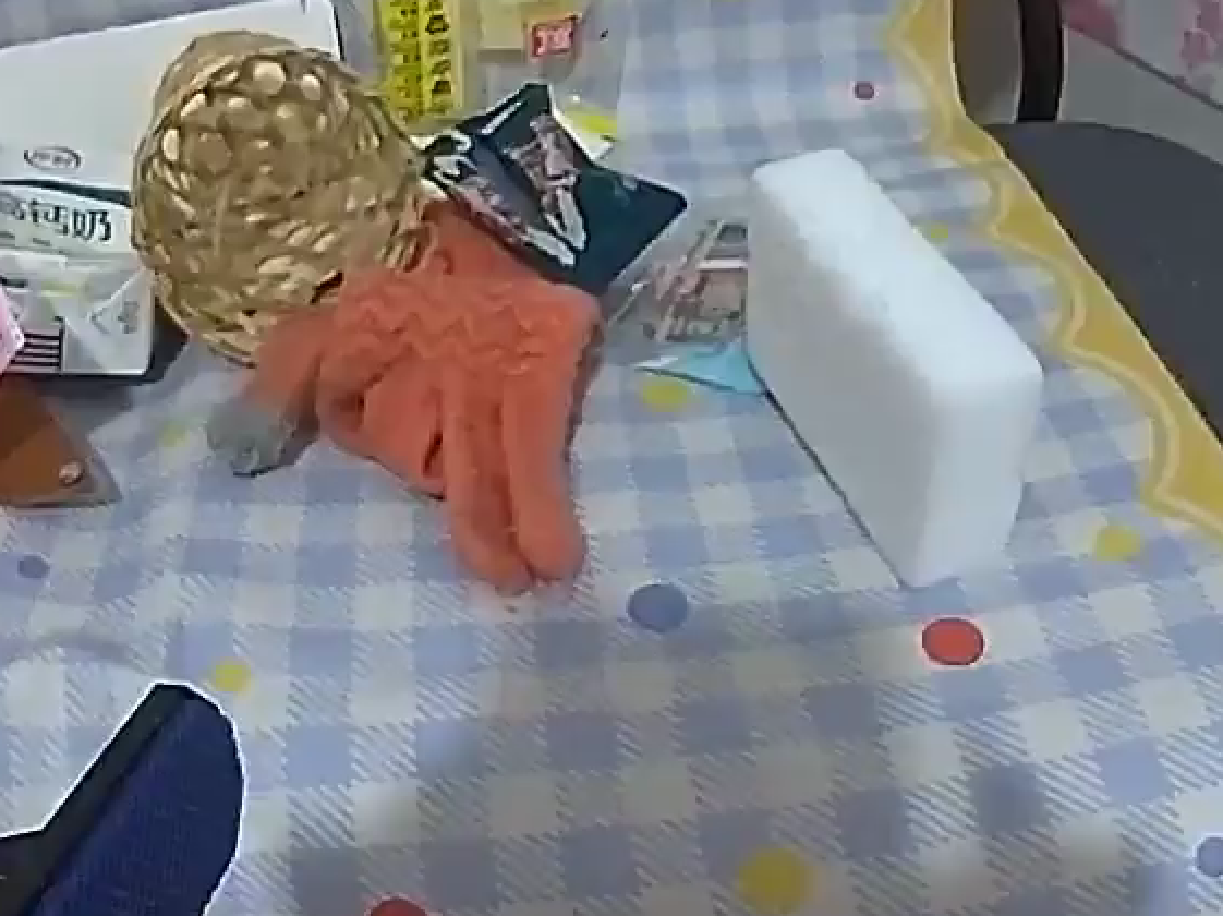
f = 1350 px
Prompt: If you measured the white foam block at <884, 352> with a tape, what would you get along its longest side? (in millimeters) No need to be exact. Answer in JSON.
Response: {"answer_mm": 114}

Prompt: depth from camera for the blue checked cloth at <713, 816>
(in millimeters) No need to be exact. Answer in JSON.
Response: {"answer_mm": 282}

Prompt: Using depth, how far is the white foam block at <884, 352> from the blue checked cloth at <713, 816>? (in millimeters) No need to be exact. Answer in JSON.
Response: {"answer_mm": 113}

